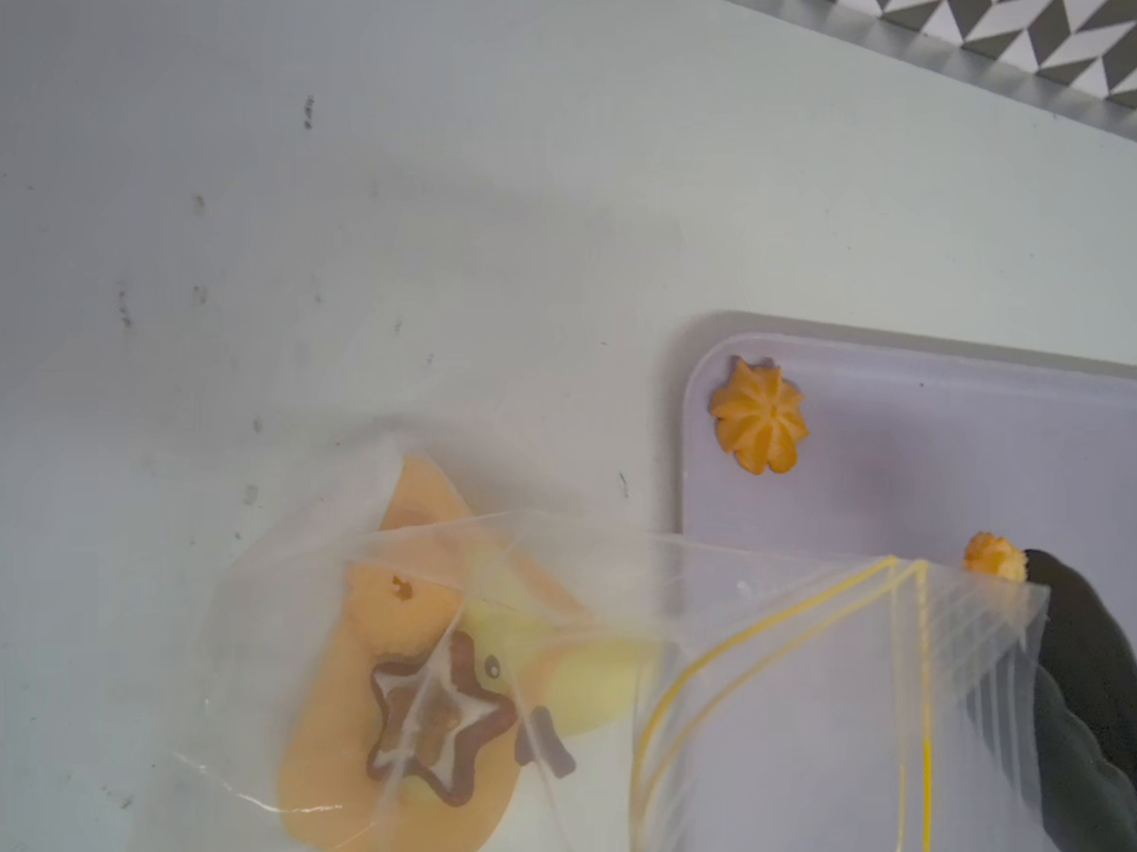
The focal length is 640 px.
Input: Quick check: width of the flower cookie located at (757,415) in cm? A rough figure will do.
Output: 4 centimetres
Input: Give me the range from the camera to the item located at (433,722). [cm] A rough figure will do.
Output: 21 centimetres
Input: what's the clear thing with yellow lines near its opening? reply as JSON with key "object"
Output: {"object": "zip-top plastic bag"}
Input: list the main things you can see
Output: plastic bag, cookies, brown star shape, lilac tray, dark gripper finger, white table, patterned surface
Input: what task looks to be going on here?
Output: It looks like cookies are being moved between the tray and the plastic bag.
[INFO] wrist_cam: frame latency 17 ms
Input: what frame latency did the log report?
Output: 17 ms
